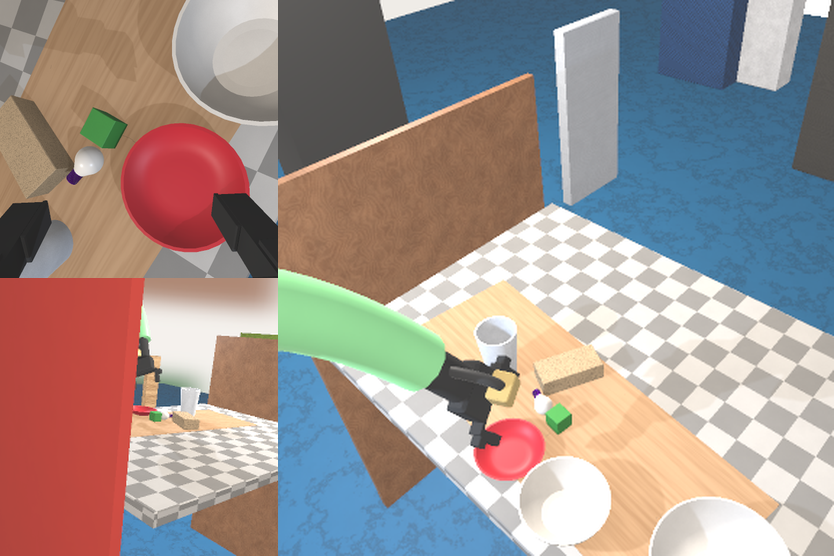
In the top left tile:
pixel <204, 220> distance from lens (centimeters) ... 18.0
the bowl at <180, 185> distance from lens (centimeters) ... 19.2
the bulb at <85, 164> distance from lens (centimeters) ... 20.0
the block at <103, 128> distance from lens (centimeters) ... 19.4
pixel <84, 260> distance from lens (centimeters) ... 22.7
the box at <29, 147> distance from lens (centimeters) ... 22.0
